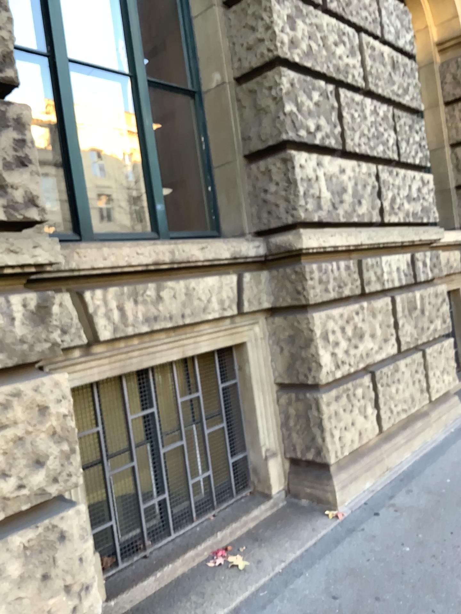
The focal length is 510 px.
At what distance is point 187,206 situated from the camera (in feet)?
15.1

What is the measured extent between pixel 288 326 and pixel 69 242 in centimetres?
163

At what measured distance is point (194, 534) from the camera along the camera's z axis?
292cm

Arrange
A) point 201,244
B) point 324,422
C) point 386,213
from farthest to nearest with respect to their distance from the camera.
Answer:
point 386,213
point 324,422
point 201,244

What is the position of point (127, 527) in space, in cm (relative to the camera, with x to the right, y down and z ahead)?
(-54, 121, 272)

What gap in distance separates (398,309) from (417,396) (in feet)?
2.58

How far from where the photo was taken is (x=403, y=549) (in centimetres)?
272

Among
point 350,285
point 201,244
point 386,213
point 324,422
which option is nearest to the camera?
point 201,244

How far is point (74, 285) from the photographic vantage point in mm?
2340

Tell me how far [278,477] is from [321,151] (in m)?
2.16

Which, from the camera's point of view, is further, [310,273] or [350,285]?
[350,285]

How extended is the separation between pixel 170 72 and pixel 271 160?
1.74 meters

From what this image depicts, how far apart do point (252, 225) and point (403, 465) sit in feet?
6.78

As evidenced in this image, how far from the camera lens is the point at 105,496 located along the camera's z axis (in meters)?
2.59

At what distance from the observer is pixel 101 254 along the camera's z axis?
92.3 inches

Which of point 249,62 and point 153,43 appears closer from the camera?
point 249,62

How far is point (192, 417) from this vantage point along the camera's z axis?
122 inches

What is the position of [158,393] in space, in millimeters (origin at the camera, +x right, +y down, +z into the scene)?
(-399, 524, 2893)

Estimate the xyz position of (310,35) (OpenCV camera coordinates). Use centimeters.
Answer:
(54, -177, 345)

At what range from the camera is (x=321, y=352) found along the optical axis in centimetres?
330

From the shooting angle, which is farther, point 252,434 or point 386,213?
point 386,213

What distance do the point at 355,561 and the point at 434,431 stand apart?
1.91 metres

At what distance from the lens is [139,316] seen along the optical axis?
2.62m
